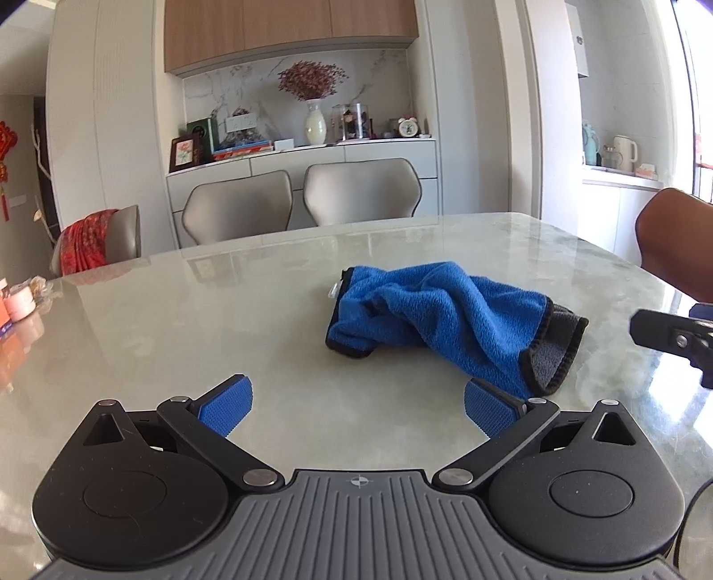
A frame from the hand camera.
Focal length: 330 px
Question: In this photo, does the worktop located at (178, 321) lie less than 0.27 m from the point the shot was taken from?
Answer: No

Question: In this photo, does pixel (321, 246) lie less than 0.2 m from the point the shot was taken from?
Answer: No

Question: In this photo, does pixel (621, 326) lie less than 0.5 m from the point the shot was taken from?
Answer: Yes

Question: In this photo, does pixel (143, 164) lie less than 2 m from the point the shot was taken from?
Answer: Yes

Question: In this photo, does pixel (215, 72) lie less than 0.66 m from the point the shot was taken from?
Answer: No

Question: In this photo, does pixel (220, 440) lie less than 0.04 m from the point the shot was taken from?
Answer: No

Question: which one is more distant pixel (422, 365) or pixel (198, 299)
Answer: Pixel (198, 299)

